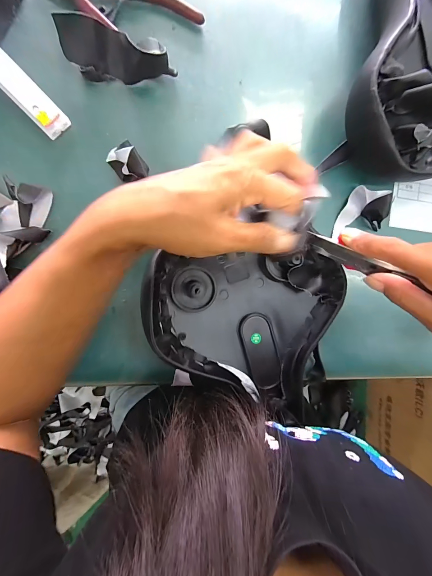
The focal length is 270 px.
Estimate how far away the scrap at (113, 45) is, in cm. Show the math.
Opposite edges: (56, 31), (177, 75)
Real span ≈ 11.9 cm
Span in the image = √((177 − 56)² + (75 − 31)²) = 129 px
Distance = focal length × real span / span in the image = 270 × 11.9 / 129 = 24.9 cm
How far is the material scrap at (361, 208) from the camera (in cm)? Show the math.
Opposite edges: (366, 187), (335, 241)
Real span ≈ 6.9 cm
Span in the image = √((366 − 335)² + (241 − 187)²) = 62 px
Distance = focal length × real span / span in the image = 270 × 6.9 / 62 = 30.0 cm
